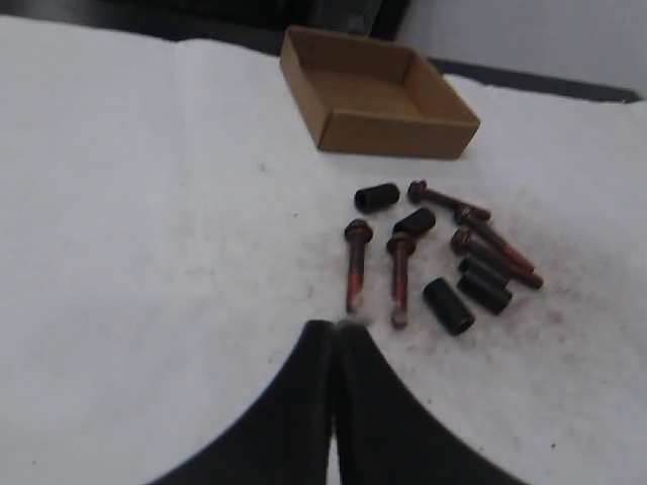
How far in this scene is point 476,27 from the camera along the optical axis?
1.143m

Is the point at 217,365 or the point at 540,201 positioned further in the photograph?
the point at 540,201

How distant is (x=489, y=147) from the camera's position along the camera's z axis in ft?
1.975

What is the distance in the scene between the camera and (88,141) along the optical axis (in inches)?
14.74

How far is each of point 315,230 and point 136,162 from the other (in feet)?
0.469

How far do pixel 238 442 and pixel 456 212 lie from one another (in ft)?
1.277

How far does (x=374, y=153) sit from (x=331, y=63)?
13.4cm

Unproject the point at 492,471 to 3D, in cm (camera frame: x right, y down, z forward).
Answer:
(2.1, 3.2, 6.3)

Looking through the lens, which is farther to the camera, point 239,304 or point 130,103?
point 130,103

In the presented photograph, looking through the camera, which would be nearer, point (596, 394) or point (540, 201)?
point (596, 394)

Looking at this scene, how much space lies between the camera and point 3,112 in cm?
37.0

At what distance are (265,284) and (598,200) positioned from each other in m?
0.441

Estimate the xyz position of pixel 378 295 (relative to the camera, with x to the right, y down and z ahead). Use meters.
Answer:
(0.037, 0.051, 0.343)

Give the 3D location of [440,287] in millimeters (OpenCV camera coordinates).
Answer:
(79, 45, 341)

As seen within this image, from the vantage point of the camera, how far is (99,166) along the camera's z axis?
0.357 metres

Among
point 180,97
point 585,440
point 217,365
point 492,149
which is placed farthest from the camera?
point 492,149

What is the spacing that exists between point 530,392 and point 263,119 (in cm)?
32.4

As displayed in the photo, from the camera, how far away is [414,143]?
1.540ft

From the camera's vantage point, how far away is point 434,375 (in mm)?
305

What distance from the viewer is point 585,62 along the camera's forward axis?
89.3 cm

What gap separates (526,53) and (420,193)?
2.432 feet

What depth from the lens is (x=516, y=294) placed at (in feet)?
1.292

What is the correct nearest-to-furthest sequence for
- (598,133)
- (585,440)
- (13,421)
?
(13,421), (585,440), (598,133)
